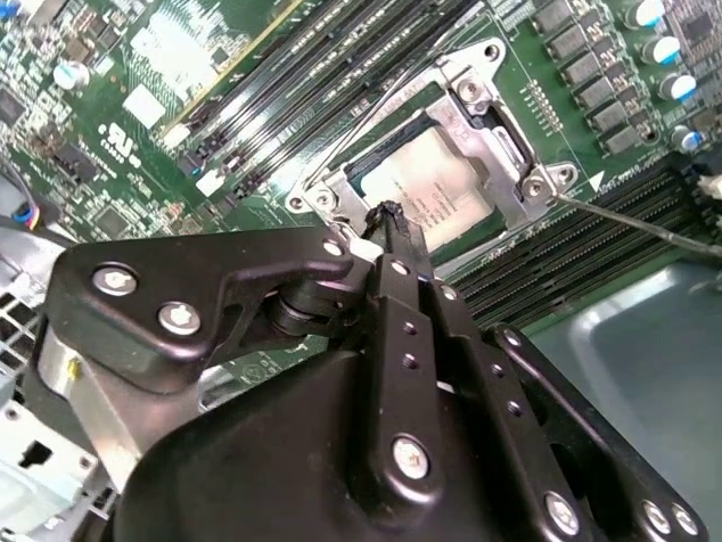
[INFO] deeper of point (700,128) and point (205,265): point (700,128)
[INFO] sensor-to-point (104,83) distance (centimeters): 17.4
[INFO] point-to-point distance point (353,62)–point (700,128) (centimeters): 13.0
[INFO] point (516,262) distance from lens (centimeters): 19.7
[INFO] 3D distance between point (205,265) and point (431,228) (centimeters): 11.5
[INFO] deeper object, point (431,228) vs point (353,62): point (431,228)
